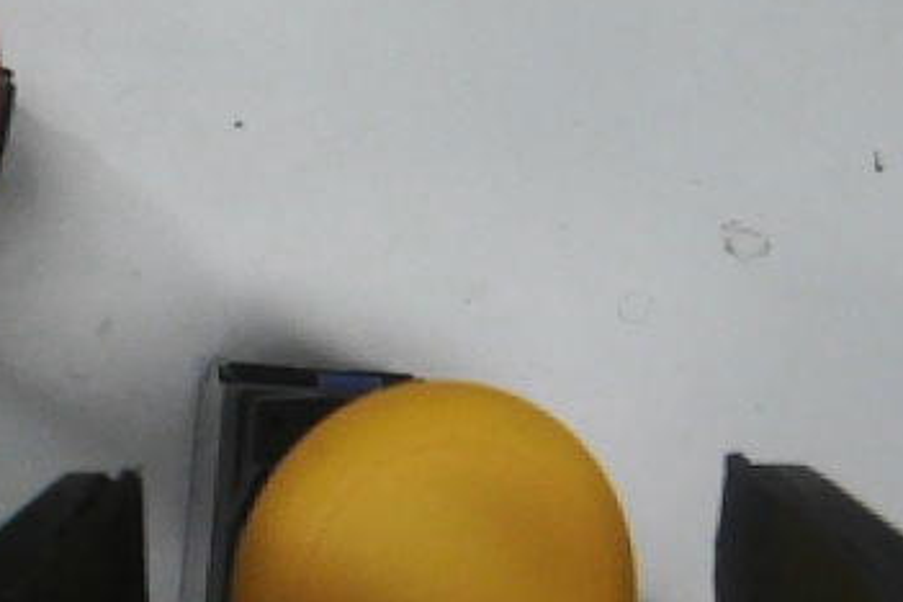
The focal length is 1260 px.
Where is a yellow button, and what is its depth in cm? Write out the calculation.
Position in the image: (433, 600)
Endpoints: (232, 596), (634, 596)
Span in pixels = 634 - 232 = 402 px
True span ≈ 3.8 cm
Distance = focal length × true span / span in pixels = 1260 × 3.8 / 402 = 11.9 cm
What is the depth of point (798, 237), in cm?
21.7
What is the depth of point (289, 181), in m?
0.190
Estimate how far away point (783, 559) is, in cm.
10.7
